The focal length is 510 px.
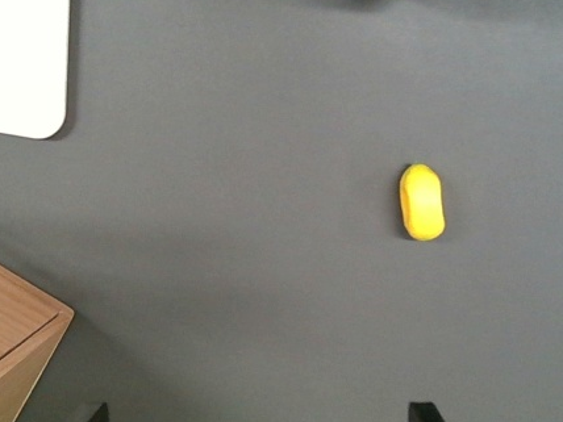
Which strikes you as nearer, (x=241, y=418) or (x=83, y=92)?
(x=83, y=92)

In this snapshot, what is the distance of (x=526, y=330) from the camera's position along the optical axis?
2.011 feet

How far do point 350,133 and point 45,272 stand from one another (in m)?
0.415

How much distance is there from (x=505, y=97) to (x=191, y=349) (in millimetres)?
479

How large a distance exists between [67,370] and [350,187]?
44.3 centimetres

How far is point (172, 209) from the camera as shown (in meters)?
0.608

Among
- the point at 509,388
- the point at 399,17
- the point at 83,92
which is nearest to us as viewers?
the point at 399,17

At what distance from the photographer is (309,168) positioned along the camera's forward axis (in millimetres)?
587

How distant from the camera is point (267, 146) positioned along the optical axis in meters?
0.585

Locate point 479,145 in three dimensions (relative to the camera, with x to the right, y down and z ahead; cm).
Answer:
(22.2, -7.3, 57.0)

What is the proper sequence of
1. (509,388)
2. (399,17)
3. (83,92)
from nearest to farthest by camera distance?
(399,17)
(83,92)
(509,388)

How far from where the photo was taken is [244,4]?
554 millimetres

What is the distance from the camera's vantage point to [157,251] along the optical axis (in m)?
0.620

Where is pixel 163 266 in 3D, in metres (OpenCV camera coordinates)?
(-0.145, 0.069, 0.624)

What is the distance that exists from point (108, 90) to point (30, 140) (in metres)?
0.114

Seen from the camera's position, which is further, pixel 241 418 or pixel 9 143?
pixel 241 418

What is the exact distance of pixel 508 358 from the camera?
2.042 ft

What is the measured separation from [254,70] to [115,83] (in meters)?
0.159

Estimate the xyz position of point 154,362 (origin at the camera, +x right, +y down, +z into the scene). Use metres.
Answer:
(-0.166, 0.198, 0.654)

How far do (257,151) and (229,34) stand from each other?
13.0 centimetres

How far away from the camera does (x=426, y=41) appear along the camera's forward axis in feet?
1.805

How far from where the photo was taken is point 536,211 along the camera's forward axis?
58.1 cm

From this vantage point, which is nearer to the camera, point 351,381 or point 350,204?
point 350,204
